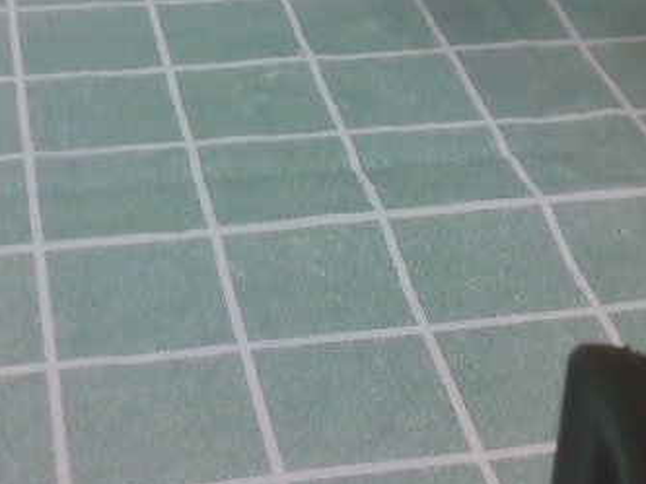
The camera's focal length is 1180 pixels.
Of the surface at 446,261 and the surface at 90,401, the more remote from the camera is the surface at 446,261.
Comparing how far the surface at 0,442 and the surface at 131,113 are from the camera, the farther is the surface at 131,113.
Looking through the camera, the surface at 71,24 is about 393 millimetres away.
